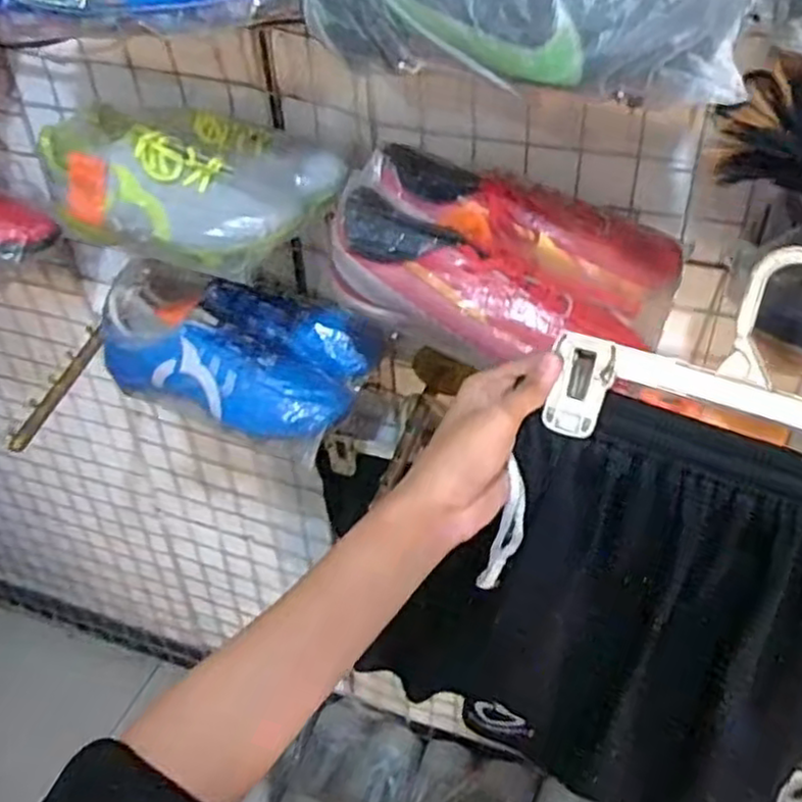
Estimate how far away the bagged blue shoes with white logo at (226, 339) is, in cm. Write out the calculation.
Endpoints: (102, 317), (361, 388)
Actual size ≈ 27.2 cm
Apparent size = √((361 - 102)² + (388 - 317)²) = 269 px
Focal length ≈ 720 px
Distance = focal length · actual size / apparent size = 720 · 27.2 / 269 = 72.8 cm
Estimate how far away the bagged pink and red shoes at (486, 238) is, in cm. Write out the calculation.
Endpoints: (333, 213), (664, 325)
Actual size ≈ 27.2 cm
Apparent size = √((664 - 333)² + (325 - 213)²) = 349 px
Distance = focal length · actual size / apparent size = 720 · 27.2 / 349 = 56.1 cm
